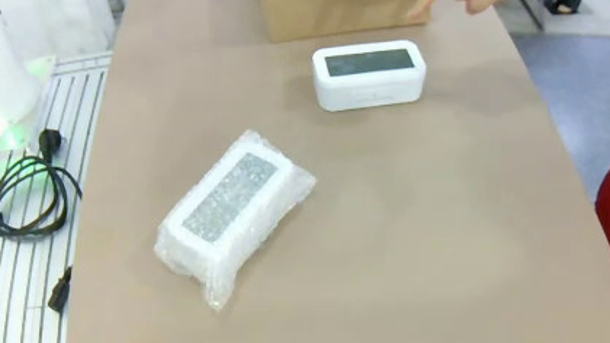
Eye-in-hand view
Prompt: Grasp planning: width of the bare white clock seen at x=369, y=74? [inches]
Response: 3.2 inches

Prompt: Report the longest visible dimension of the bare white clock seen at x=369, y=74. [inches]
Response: 5.5 inches

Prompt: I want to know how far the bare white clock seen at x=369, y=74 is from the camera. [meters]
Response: 0.626 meters

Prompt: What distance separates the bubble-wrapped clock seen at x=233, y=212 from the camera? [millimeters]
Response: 497 millimeters

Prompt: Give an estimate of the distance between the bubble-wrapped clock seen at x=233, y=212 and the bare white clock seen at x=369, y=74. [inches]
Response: 9.8 inches

